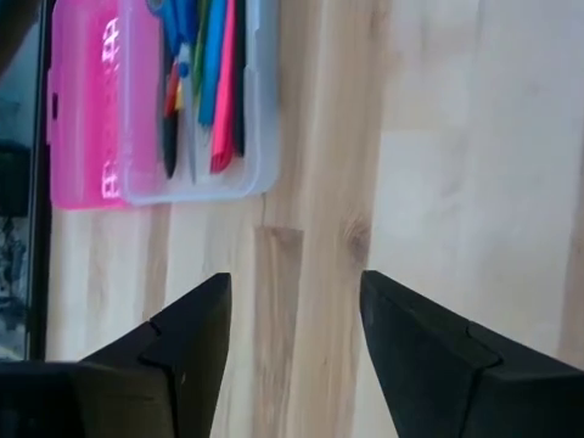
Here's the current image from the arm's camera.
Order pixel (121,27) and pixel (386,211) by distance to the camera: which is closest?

Pixel (386,211).

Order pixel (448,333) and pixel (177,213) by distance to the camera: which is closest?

Pixel (448,333).

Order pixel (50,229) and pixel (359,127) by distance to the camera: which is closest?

Pixel (359,127).

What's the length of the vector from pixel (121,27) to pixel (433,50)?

240mm.

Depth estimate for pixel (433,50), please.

204mm.

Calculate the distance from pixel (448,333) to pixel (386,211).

149mm.

